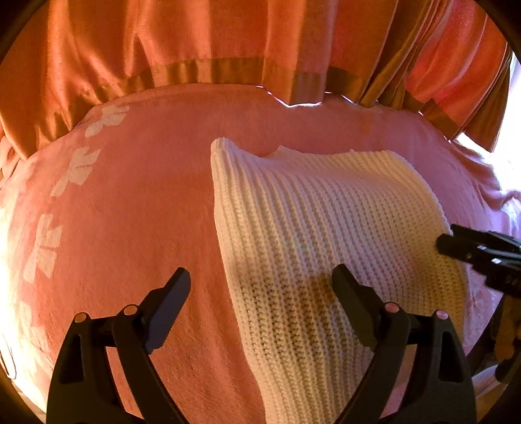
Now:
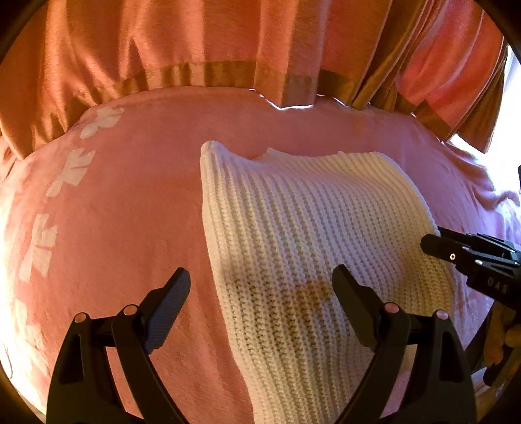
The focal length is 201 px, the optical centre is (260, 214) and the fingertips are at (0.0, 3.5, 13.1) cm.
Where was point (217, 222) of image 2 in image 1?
[231, 222]
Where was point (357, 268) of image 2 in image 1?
[373, 270]
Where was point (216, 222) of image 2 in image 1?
[230, 223]
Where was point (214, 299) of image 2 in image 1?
[226, 302]
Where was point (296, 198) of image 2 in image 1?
[312, 198]
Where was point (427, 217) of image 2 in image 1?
[441, 216]
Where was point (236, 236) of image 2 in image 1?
[252, 237]
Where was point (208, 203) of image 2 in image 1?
[221, 202]
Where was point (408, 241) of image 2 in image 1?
[422, 240]
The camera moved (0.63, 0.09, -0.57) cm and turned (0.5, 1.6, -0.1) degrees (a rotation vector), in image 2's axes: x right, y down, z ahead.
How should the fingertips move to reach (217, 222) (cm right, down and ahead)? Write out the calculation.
Same point in image 1: (231, 222)
Lens distortion: small
With the camera's turn undone = (231, 222) rotated by (-0.5, -1.6, 0.1) degrees = (225, 224)
Disparity in x = 225 − 217 = 8 px, too small to triangulate
Estimated depth ≈ 12.1 cm
Right of the camera = (x − centre x) × depth / focal length = (217 − 260) × 12.1 / 201 = -2.6 cm
Down from the camera = (y − centre y) × depth / focal length = (222 − 214) × 12.1 / 201 = 0.5 cm
From the fingertips = (right, down, depth) − fingertips = (-2.6, 0.5, 12.1) − (0.0, 3.5, 13.1) = (-2.6, -3.0, -1.0) cm
Between the fingers? no
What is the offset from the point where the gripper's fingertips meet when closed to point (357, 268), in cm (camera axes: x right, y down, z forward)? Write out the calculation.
Same point in image 1: (373, 270)
Lens distortion: too large to triangulate
Estimated depth ≈ 11.5 cm
Right of the camera ≈ 6.2 cm
Down from the camera ≈ 3.5 cm
From the fingertips = (right, down, depth) − fingertips = (6.2, 3.5, 11.5) − (0.0, 3.5, 13.1) = (6.2, 0.0, -1.6) cm
Between the fingers? no
